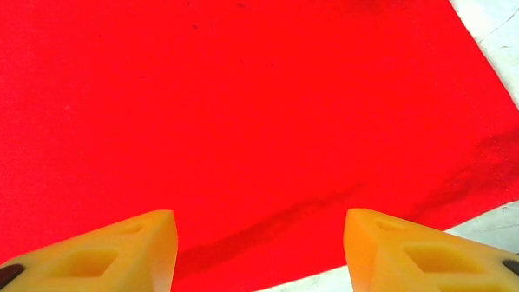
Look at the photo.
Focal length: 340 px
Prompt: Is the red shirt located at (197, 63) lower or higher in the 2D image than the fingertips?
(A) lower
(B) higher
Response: B

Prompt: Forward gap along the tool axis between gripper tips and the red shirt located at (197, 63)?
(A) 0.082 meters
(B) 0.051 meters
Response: A

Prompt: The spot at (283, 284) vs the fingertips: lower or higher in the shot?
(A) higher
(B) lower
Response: B

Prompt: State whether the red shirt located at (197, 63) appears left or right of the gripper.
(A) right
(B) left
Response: B

